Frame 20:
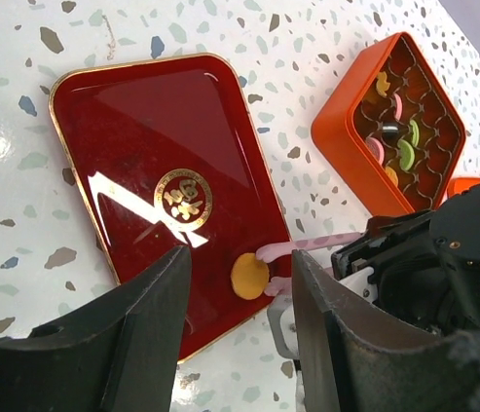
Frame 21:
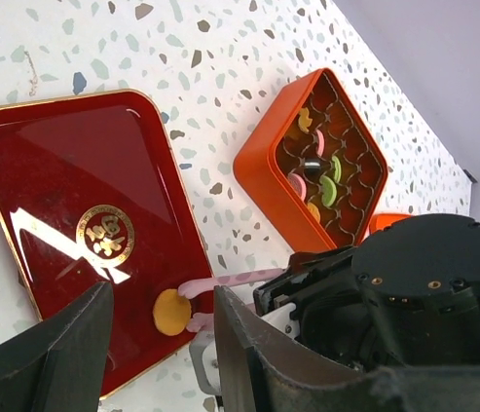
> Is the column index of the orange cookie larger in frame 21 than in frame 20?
no
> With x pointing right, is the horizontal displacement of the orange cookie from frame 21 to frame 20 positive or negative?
positive
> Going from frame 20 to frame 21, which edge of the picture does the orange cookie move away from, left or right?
right
